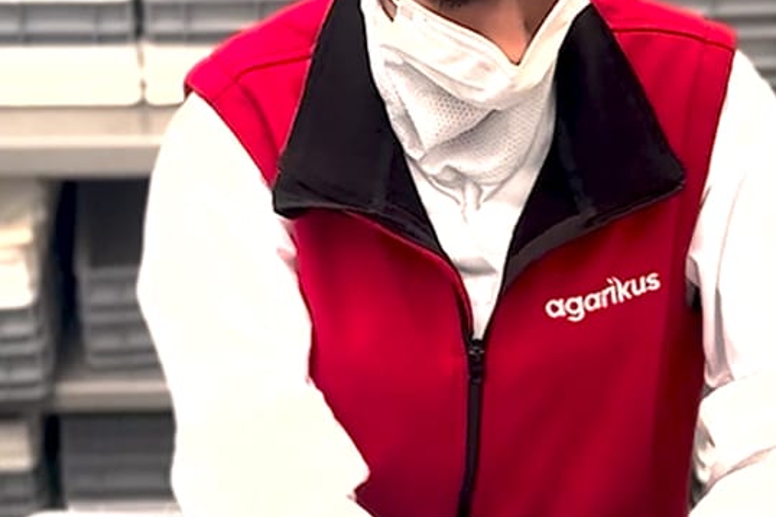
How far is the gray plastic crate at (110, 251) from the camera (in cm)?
194.7
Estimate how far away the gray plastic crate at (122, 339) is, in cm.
190.8
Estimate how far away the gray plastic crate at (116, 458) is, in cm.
199.6
